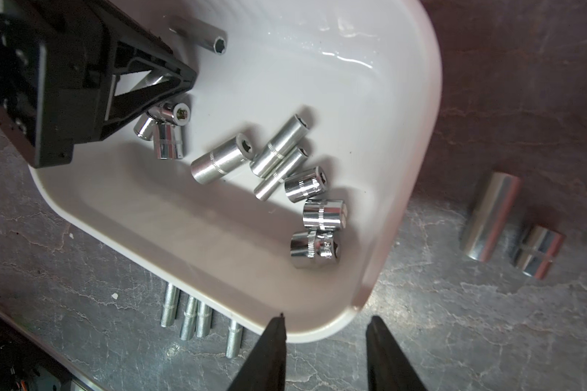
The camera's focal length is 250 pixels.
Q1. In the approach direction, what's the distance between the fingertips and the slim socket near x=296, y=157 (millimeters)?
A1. ~101 mm.

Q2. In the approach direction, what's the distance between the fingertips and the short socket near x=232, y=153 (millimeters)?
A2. ~109 mm.

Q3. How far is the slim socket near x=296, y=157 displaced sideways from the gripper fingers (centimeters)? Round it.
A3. 2 cm left.

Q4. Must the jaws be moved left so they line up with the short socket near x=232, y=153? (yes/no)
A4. Yes.

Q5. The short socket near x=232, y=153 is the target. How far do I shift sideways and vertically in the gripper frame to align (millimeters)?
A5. 66 mm left, then 32 mm up.

